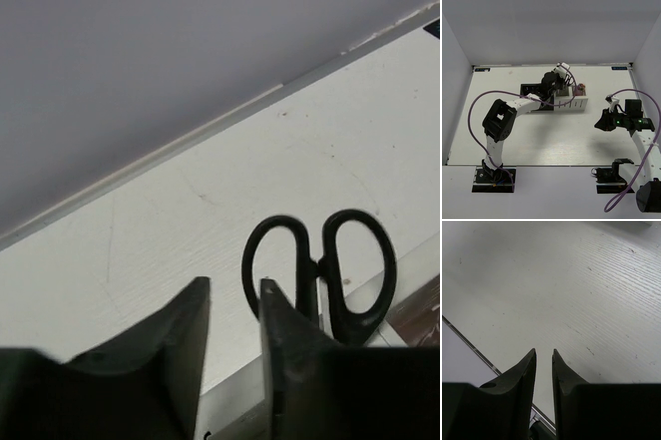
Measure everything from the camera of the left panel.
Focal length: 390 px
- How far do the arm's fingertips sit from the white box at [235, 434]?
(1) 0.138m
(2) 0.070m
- (2)
